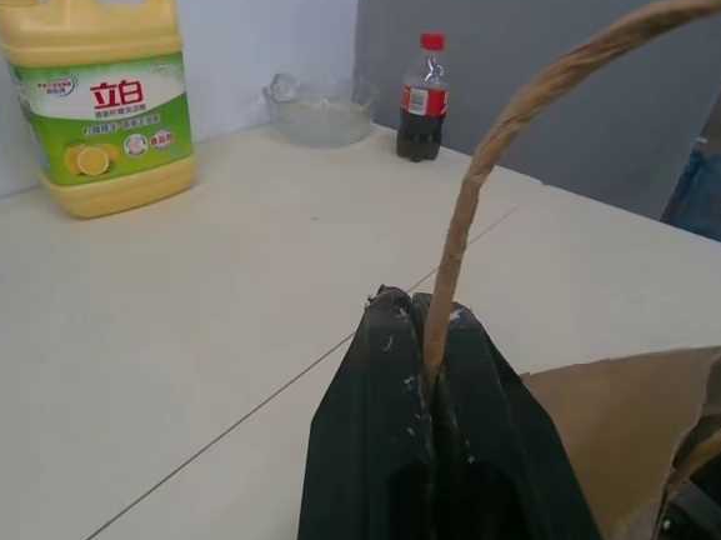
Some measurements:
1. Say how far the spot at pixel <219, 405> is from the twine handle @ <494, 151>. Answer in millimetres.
roughly 308 mm
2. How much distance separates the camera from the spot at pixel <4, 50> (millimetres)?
Its depth is about 412 mm.
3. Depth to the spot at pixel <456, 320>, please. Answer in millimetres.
Maybe 74 mm.
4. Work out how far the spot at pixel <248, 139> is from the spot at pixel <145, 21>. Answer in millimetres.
My estimate is 277 mm.
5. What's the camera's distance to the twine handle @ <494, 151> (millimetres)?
It's roughly 63 mm from the lens.
